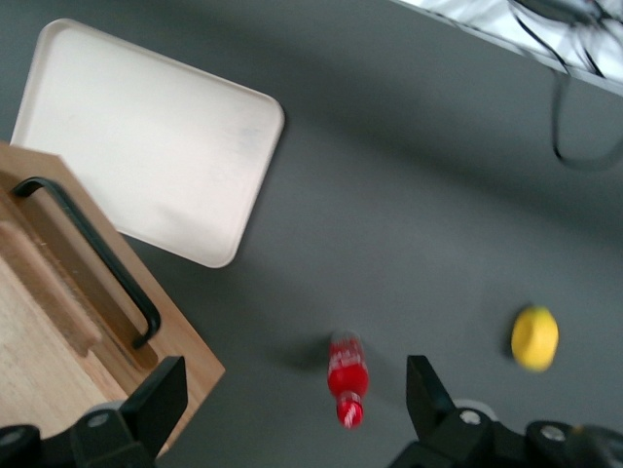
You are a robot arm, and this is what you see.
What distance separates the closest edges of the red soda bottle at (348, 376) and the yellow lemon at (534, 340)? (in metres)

0.220

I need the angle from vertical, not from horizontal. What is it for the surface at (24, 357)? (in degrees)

77

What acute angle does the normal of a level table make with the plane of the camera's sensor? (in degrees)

84

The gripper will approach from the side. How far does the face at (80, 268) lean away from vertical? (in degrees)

5

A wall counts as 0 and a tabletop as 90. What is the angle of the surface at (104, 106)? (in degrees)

90

